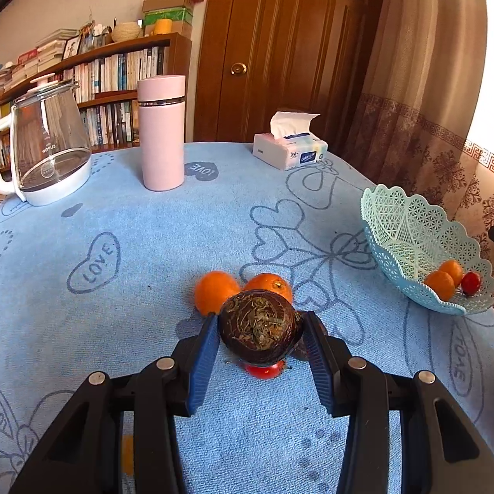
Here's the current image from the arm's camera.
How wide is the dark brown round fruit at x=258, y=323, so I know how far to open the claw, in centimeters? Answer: 3.9
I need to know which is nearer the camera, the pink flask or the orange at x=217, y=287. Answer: orange
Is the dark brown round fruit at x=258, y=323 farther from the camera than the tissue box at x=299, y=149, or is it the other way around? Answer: tissue box
